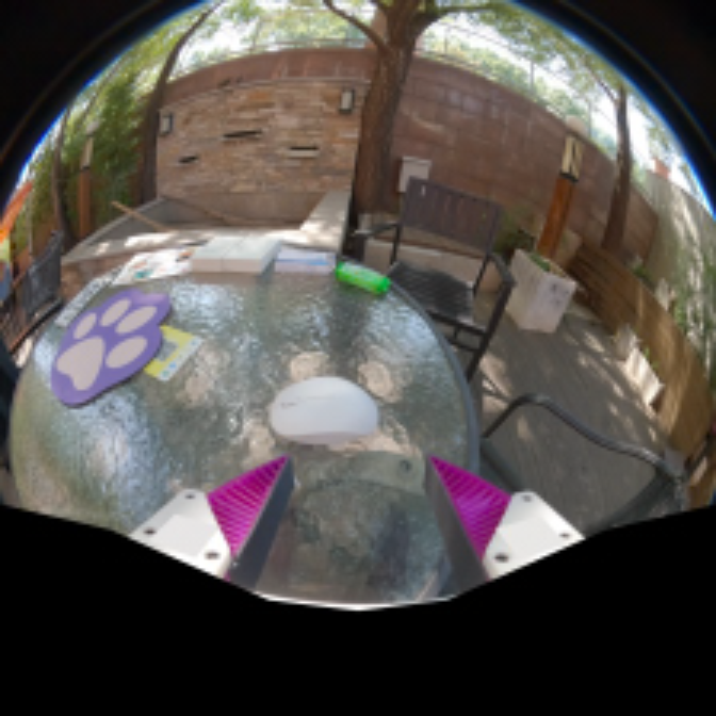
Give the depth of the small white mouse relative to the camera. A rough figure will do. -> 236 millimeters
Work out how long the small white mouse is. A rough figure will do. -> 95 millimeters
